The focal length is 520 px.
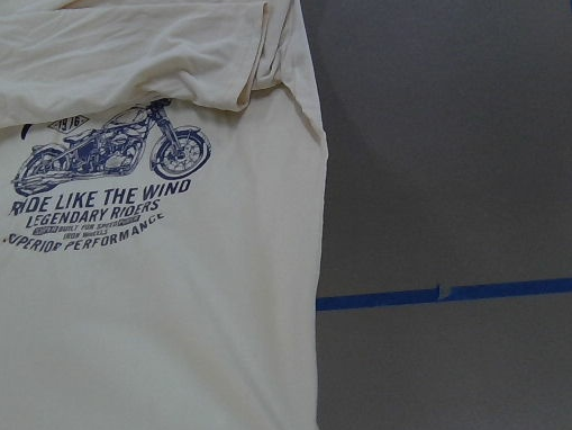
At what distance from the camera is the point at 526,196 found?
15.47 inches

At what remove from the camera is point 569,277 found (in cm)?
38.2

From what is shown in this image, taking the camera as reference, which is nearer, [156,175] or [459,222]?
[459,222]

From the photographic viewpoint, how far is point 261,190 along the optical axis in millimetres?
415

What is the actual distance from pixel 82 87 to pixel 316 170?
8.71 inches

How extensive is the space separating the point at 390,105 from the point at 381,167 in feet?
0.167

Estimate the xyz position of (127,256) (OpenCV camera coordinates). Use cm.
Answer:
(-12.8, 3.3, 41.8)

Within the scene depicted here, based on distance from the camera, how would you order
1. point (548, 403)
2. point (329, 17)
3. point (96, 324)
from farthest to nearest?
point (329, 17), point (96, 324), point (548, 403)

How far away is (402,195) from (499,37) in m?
0.145

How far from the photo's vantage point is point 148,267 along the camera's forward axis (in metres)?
0.410

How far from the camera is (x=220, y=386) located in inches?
14.71

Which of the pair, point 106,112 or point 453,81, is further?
point 106,112

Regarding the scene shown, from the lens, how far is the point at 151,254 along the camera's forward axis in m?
0.413

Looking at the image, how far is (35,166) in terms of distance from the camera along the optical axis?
45.9cm

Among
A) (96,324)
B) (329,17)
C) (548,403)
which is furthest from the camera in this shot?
(329,17)

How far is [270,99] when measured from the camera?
0.433 m

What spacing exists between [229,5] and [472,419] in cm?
38.3

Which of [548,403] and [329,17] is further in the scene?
[329,17]

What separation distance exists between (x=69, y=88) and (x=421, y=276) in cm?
34.1

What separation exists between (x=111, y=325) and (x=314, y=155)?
208 mm

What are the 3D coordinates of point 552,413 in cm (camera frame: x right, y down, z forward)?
(18.8, 14.0, 37.4)

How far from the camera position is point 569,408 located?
0.373 meters

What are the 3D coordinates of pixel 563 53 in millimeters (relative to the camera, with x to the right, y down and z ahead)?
(211, -123, 399)
